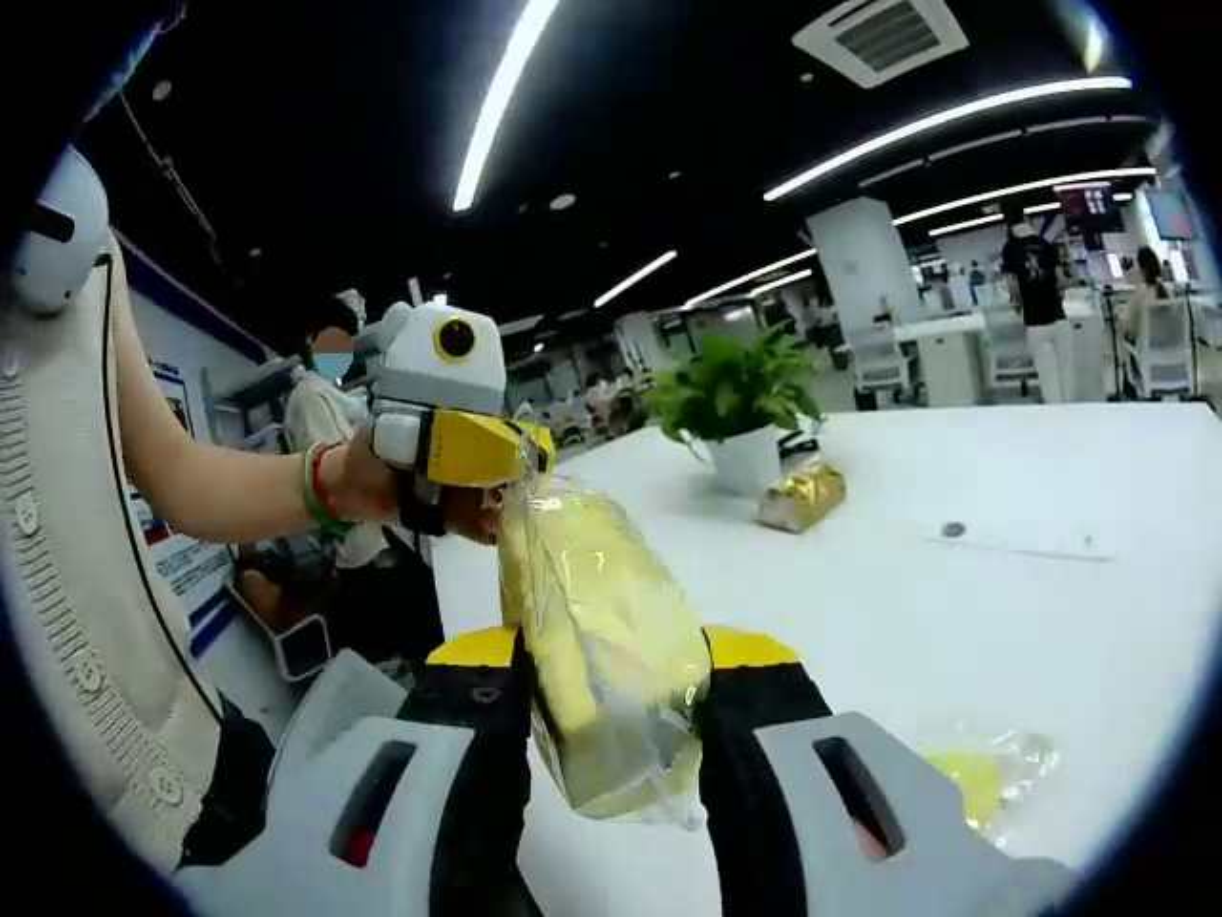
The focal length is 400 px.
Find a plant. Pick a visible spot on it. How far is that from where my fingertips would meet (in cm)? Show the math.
Where the fingertips would meet: at (647, 616), depth ≈ 12.8 cm
Plant: at (736, 390), depth ≈ 71.4 cm
Forward = object depth − fingertip depth = 71.4 − 12.8 = 58.6 cm
Right of the fingertips ≈ 21.3 cm
Down from the fingertips ≈ -16.8 cm
Total distance = √(forward² + right² + down²) = √(58.6² + 21.3² + (-16.8)²) = 64.6 cm
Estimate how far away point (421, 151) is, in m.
1.817
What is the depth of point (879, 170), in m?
3.197
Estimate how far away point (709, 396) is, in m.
0.737
